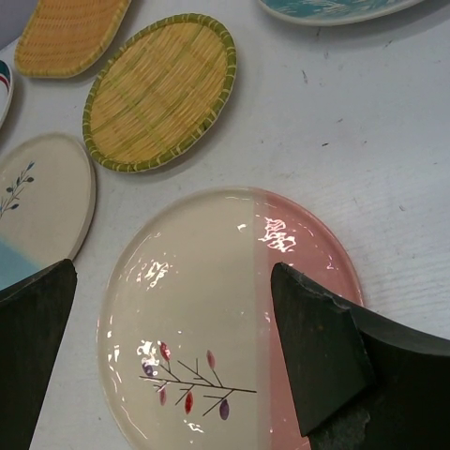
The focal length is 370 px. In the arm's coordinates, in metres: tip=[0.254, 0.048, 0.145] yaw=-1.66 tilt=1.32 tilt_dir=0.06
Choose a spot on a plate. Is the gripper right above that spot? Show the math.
Plate: pixel (32, 211)
Spot straight below the gripper: (269, 316)
Error right in the image ≈ -0.263 m
Error up in the image ≈ 0.136 m
Image right, in the arm's axes = (cos(yaw), sin(yaw)) = (cos(-1.66), sin(-1.66)) = (-0.089, -0.996)
Image up, in the arm's axes = (-sin(yaw), cos(yaw)) = (0.996, -0.089)
Move = error right × image right + error up × image up = -0.263 × (-0.089, -0.996) + 0.136 × (0.996, -0.089) = (0.159, 0.250) m
Target = tip + move = (0.254, 0.048) + (0.159, 0.250) = (0.413, 0.298) m
Distance to move = √(0.159² + 0.250²) = 0.296 m
Lined up (within 0.02 m)? 0.296 ≥ 0.02, so no
